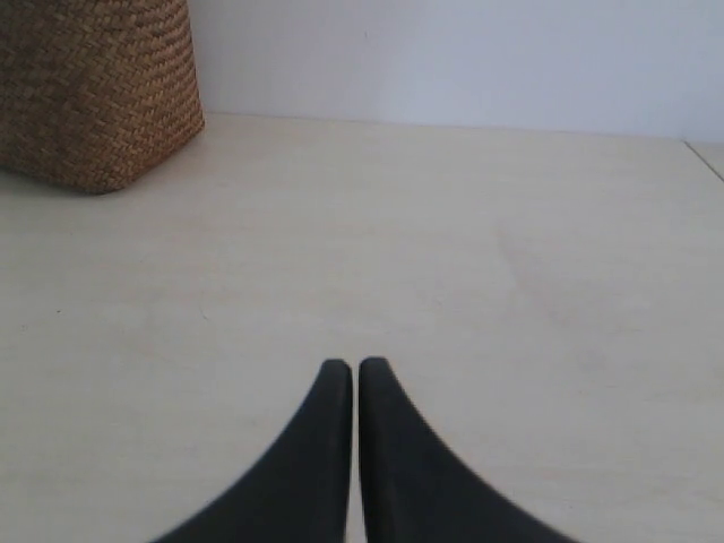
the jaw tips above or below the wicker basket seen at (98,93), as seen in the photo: below
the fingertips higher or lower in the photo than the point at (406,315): lower
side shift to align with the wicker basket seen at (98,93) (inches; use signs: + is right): -8
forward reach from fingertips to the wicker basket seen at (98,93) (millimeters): 376
